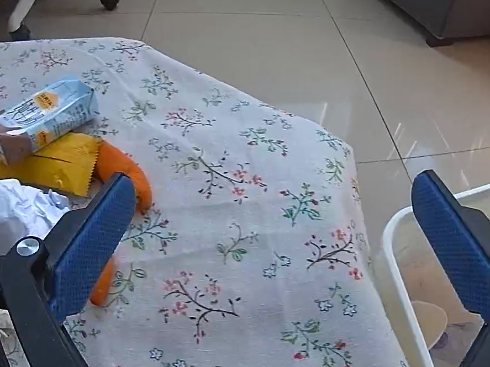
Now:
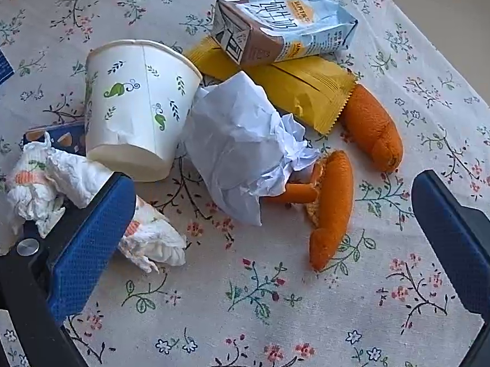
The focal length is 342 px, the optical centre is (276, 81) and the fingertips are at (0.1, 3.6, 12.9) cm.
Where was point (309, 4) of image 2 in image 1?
[53, 92]
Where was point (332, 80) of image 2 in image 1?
[80, 149]
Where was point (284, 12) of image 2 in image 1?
[33, 108]
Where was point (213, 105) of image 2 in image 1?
out of view
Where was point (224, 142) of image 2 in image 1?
out of view
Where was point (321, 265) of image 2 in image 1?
[101, 302]
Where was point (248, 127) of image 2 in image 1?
out of view
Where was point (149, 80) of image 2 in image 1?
out of view
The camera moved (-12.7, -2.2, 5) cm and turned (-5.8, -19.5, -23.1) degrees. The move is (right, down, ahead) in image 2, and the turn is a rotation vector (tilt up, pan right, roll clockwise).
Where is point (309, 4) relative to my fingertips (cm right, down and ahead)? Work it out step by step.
In image 1: (53, 92)
Lens distortion: too large to triangulate
Estimated depth: about 29.4 cm
Right of the camera: about 2.9 cm
Down from the camera: about -6.8 cm
From the fingertips = (right, down, depth) - fingertips = (2.9, -6.8, 29.4) - (0.1, 3.6, 12.9) = (2.8, -10.4, 16.5) cm
Between the fingers? no
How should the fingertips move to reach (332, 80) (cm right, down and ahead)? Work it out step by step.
In image 1: (80, 149)
Lens distortion: too large to triangulate
Estimated depth: about 26.3 cm
Right of the camera = (x - centre x) * depth / focal length = (332 - 276) * 26.3 / 342 = 4.3 cm
Down from the camera = (y - centre y) * depth / focal length = (80 - 81) * 26.3 / 342 = -0.1 cm
From the fingertips = (right, down, depth) - fingertips = (4.3, -0.1, 26.3) - (0.1, 3.6, 12.9) = (4.2, -3.7, 13.4) cm
Between the fingers? no
